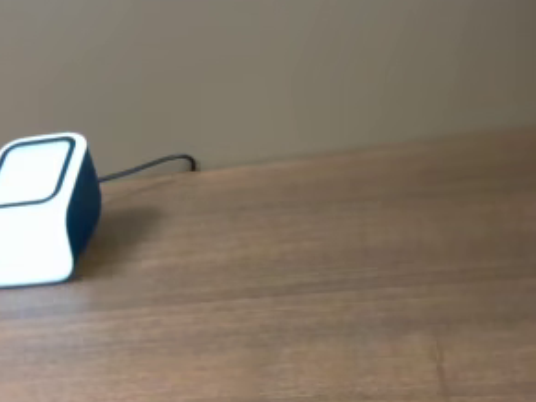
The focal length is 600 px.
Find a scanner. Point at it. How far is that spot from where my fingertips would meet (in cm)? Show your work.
Where the fingertips would meet: at (253, 396), depth ≈ 9.5 cm
Scanner: at (34, 207), depth ≈ 48.1 cm
Forward = object depth − fingertip depth = 48.1 − 9.5 = 38.6 cm
Right of the fingertips ≈ -17.7 cm
Down from the fingertips ≈ -1.0 cm
Distance = √(forward² + right² + down²) = √(38.6² + (-17.7)² + (-1.0)²) = 42.5 cm
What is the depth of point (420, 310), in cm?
38.5
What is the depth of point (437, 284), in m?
0.406
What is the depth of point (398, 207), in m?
0.508
